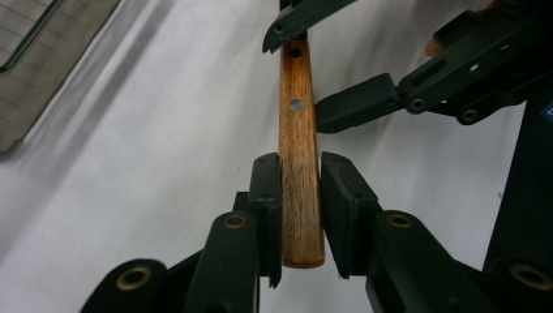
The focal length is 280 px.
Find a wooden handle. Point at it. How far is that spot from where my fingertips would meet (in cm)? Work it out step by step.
Where the fingertips would meet: pixel (300, 175), depth ≈ 11.4 cm
Wooden handle: pixel (301, 223), depth ≈ 8.3 cm
Ahead = object depth - fingertip depth = 8.3 - 11.4 = -3.1 cm
Right of the fingertips ≈ -0.2 cm
Down from the fingertips ≈ 1.2 cm
Distance = √(ahead² + right² + down²) = √((-3.1)² + (-0.2)² + 1.2²) = 3.3 cm
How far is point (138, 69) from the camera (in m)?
0.150
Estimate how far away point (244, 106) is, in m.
0.153
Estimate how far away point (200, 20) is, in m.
0.159
